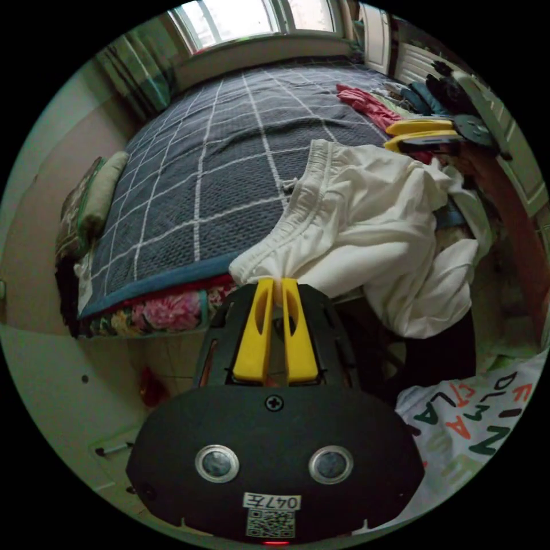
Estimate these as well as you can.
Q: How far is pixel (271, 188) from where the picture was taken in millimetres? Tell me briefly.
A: Seen from the camera, pixel (271, 188) lies at a depth of 300 mm.
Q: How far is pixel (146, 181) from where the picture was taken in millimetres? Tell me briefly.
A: Seen from the camera, pixel (146, 181) lies at a depth of 396 mm.
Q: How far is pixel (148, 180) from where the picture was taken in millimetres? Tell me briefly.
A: Seen from the camera, pixel (148, 180) lies at a depth of 396 mm.
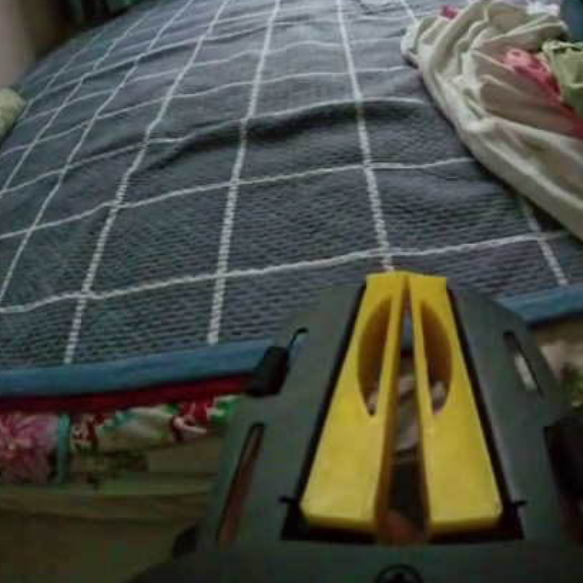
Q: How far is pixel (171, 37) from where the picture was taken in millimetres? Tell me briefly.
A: Seen from the camera, pixel (171, 37) lies at a depth of 1040 mm.
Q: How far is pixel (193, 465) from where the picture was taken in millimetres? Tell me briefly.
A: Seen from the camera, pixel (193, 465) lies at a depth of 367 mm.
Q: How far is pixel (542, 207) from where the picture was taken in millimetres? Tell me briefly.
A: Seen from the camera, pixel (542, 207) lies at a depth of 404 mm.
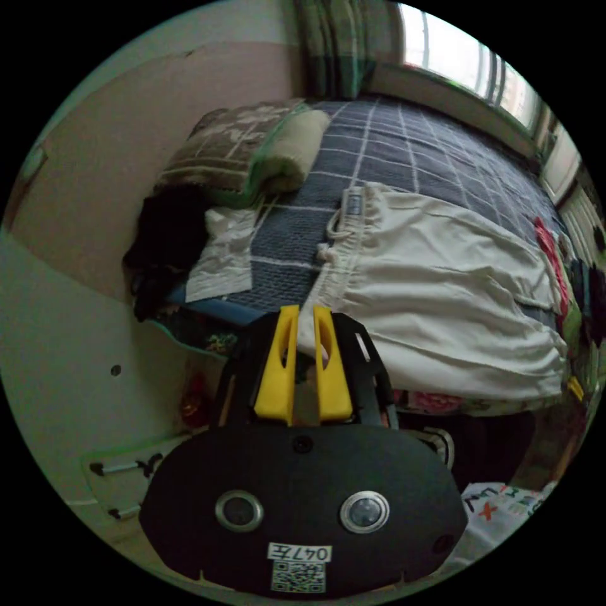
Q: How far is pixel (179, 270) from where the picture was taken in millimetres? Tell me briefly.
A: Seen from the camera, pixel (179, 270) lies at a depth of 338 mm.
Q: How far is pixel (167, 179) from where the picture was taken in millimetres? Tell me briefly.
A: Seen from the camera, pixel (167, 179) lies at a depth of 307 mm.
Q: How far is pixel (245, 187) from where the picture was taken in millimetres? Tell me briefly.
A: Seen from the camera, pixel (245, 187) lies at a depth of 342 mm.
